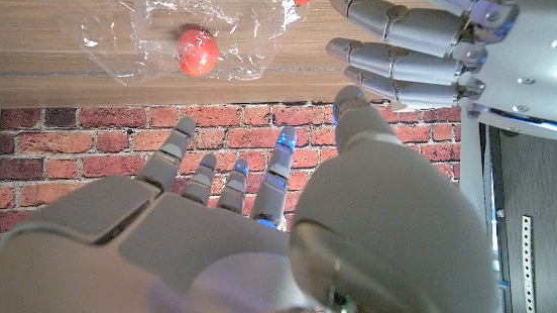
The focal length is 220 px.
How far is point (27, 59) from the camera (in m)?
0.37
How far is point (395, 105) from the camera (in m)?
0.78
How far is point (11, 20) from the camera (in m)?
0.28
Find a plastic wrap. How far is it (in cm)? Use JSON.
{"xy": [127, 6], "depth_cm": 26.3}
